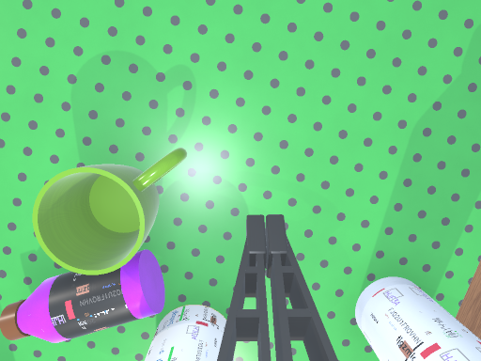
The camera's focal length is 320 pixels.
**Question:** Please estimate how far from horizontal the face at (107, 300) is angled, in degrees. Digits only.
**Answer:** 11

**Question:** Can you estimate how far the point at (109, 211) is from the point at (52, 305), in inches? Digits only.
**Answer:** 3.2

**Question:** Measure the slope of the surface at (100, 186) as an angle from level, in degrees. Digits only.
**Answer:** 1

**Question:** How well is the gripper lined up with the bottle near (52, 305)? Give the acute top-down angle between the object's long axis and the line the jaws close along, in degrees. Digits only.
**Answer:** 16

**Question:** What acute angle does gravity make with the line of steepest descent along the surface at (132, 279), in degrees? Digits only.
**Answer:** 58

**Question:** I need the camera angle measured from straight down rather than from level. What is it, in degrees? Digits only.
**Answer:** 9

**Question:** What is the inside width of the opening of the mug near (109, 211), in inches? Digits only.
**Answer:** 2.7

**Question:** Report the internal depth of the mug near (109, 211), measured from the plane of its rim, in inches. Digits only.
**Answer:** 2.6

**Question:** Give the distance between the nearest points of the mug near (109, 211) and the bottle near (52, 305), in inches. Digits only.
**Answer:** 0.3

